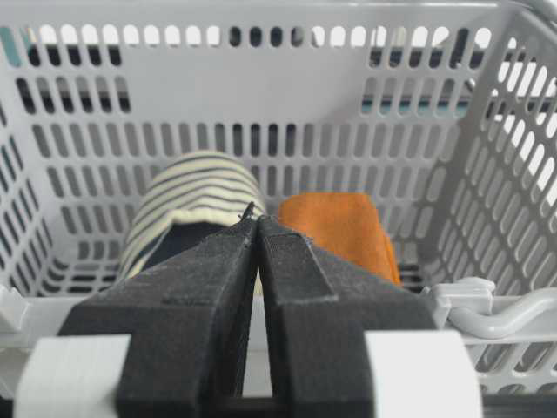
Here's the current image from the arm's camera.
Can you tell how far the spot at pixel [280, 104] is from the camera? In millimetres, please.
396 millimetres.
